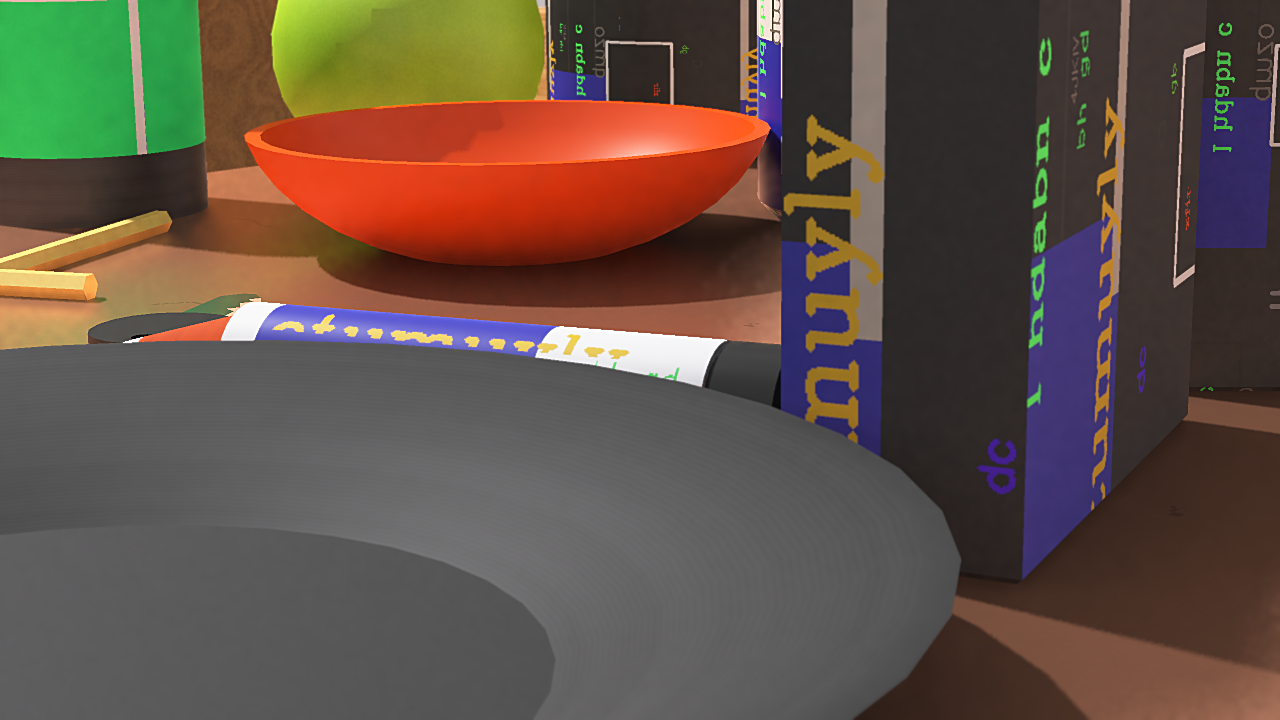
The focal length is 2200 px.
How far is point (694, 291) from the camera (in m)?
0.396
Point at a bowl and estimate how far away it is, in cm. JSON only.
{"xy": [508, 195], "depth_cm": 39.3}
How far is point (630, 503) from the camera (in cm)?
22.9
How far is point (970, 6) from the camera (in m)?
0.225
